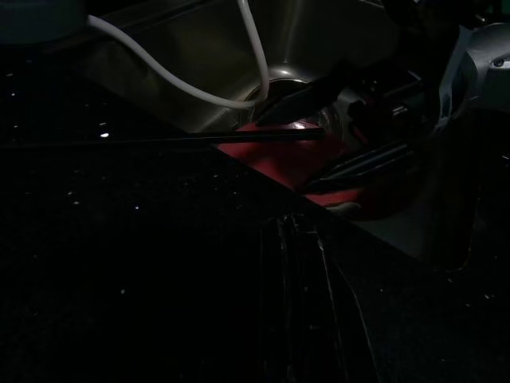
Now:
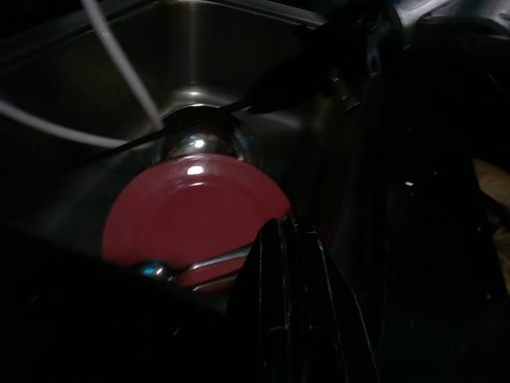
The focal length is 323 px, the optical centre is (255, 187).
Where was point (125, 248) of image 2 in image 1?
hidden
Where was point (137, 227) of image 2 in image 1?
hidden
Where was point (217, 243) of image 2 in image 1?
hidden
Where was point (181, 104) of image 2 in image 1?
[275, 78]
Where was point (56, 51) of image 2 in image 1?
[188, 13]
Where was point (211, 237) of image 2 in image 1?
hidden
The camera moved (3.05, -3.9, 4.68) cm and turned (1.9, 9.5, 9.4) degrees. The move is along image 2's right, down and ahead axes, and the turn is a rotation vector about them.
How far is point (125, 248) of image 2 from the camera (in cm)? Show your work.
Same point in image 1: hidden, so can't triangulate
Estimated depth ≈ 33.5 cm
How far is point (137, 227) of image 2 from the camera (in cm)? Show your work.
Same point in image 1: hidden, so can't triangulate
Estimated depth ≈ 35.2 cm
